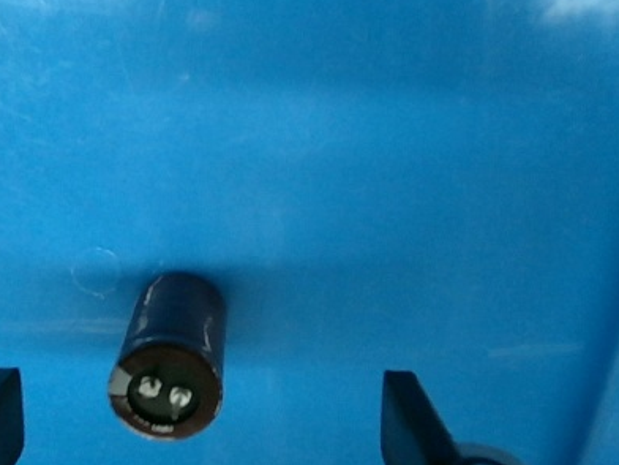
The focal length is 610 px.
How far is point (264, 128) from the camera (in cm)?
18.0
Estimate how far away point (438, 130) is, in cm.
18.0
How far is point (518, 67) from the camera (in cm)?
17.4
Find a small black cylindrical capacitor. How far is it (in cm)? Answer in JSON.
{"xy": [168, 358], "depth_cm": 15.6}
